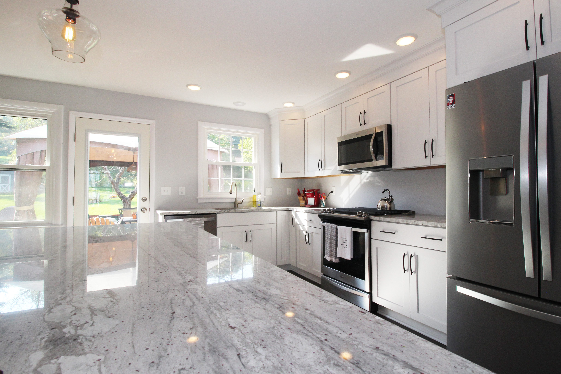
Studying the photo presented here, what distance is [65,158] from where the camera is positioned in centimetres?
307

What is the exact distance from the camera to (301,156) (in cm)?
387

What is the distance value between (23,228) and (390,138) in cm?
281

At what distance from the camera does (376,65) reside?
2619 millimetres

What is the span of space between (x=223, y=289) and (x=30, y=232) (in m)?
1.47

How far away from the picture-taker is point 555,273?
119 centimetres

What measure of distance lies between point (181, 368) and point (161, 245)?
31.4 inches

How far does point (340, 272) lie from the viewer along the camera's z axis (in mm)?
2719

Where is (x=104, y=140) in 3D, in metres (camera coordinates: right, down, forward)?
(-2.04, -0.53, 3.27)

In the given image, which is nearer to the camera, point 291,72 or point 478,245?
point 478,245

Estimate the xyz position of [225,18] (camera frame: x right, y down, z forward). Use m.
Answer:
(-0.38, -1.17, 1.95)

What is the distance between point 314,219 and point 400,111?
1472 millimetres

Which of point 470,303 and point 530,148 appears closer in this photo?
point 530,148

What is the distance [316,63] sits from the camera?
259 centimetres

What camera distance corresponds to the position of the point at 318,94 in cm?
339

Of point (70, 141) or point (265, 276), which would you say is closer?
point (265, 276)

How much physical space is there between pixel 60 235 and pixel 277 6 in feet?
5.91

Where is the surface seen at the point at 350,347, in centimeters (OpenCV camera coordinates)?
(9, 21, 37)

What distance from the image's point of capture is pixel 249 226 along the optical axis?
3450 millimetres

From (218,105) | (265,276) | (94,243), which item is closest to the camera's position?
(265,276)

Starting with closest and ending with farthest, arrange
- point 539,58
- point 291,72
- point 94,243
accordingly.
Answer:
point 94,243, point 539,58, point 291,72

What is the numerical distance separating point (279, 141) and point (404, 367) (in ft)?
12.3

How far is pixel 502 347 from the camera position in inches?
53.5
